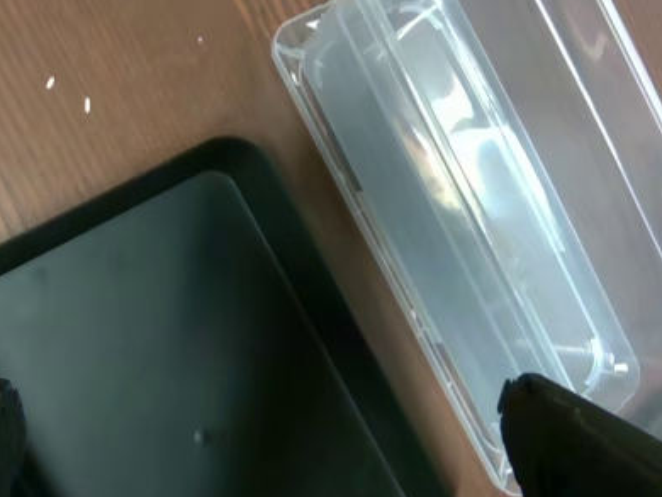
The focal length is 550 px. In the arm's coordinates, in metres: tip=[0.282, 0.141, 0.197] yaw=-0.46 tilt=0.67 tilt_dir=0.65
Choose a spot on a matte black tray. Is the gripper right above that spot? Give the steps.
Matte black tray: at (155, 312)
Where the gripper would land: (126, 325)
Gap right in the image ≈ 0.015 m
Gap up in the image ≈ 0.006 m
Image right, in the arm's axes = (cos(yaw), sin(yaw)) = (cos(-0.46), sin(-0.46)) = (0.896, -0.444)
Image up, in the arm's axes = (-sin(yaw), cos(yaw)) = (0.444, 0.896)
Move = gap right · image right + gap up · image up = 0.015 · (0.896, -0.444) + 0.006 · (0.444, 0.896) = (0.016, -0.001) m
Target = tip + move = (0.282, 0.141) + (0.016, -0.001) = (0.298, 0.140) m
Length of the move = √(0.016² + (-0.001)²) = 0.016 m
Lined up (within 0.02 m)? 0.016 < 0.02, so yes
